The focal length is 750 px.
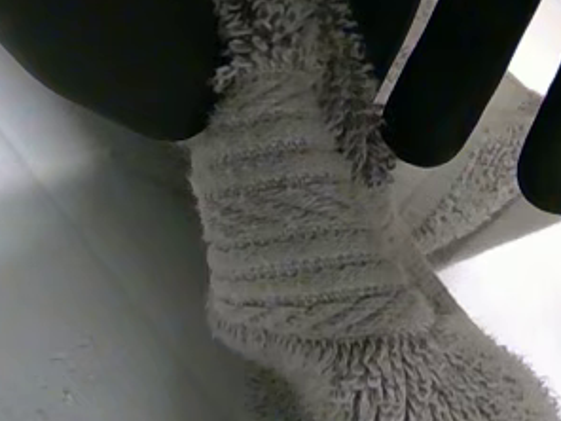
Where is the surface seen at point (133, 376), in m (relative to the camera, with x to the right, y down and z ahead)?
(-0.029, 0.033, 0.150)

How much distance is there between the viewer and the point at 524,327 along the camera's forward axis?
0.797 ft

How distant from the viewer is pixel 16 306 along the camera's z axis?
0.146m

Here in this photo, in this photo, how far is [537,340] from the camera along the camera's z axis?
9.54 inches

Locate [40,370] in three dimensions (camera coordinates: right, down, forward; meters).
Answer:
(-0.044, 0.029, 0.141)

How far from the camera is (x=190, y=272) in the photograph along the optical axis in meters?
0.173

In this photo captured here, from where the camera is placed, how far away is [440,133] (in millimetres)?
138

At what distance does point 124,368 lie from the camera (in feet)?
0.492

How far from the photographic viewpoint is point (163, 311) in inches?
6.41

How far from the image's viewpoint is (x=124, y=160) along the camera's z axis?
0.183 m

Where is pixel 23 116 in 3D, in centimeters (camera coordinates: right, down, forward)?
(-5.9, -2.2, 17.6)

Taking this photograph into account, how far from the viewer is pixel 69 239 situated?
0.530 feet
